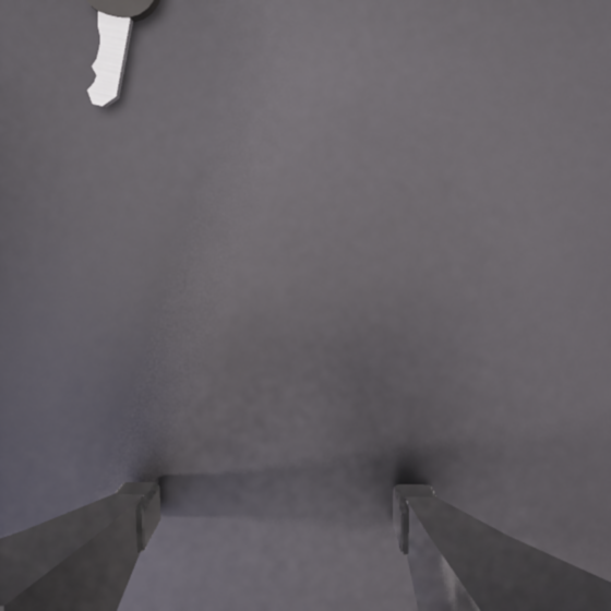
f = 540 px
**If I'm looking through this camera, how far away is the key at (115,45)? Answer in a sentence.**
I'd say 137 millimetres.

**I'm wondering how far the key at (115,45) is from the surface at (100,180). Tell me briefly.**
About 34 millimetres, straight-line.

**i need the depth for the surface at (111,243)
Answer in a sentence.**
The surface at (111,243) sits about 144 millimetres away.

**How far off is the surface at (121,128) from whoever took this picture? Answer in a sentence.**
Its depth is about 141 millimetres.

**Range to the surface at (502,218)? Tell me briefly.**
Approximately 139 millimetres.

